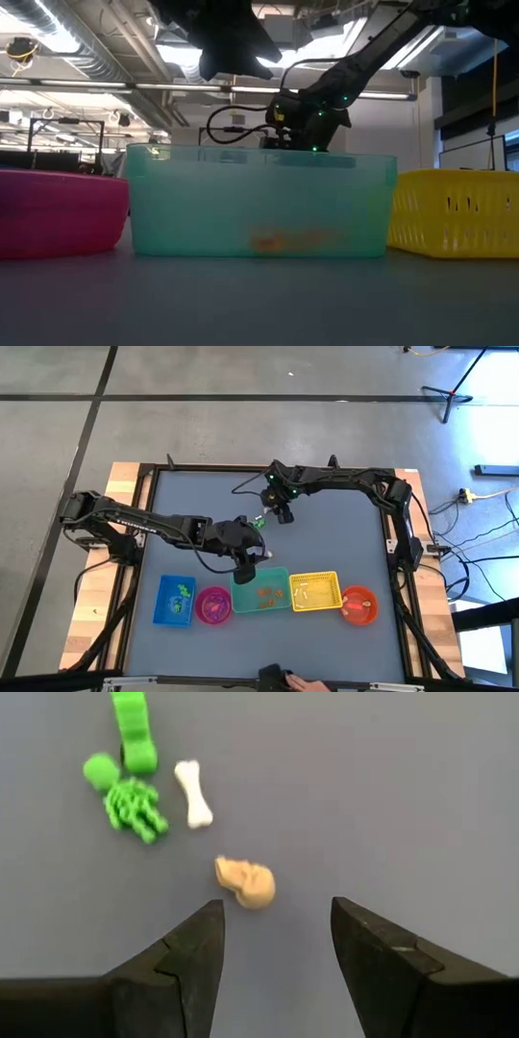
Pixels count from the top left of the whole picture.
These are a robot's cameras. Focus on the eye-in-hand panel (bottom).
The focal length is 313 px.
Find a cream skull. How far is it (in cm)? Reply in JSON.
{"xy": [246, 882], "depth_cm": 11.4}
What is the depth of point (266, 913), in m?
0.125
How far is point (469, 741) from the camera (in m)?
0.151
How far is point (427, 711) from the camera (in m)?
0.148
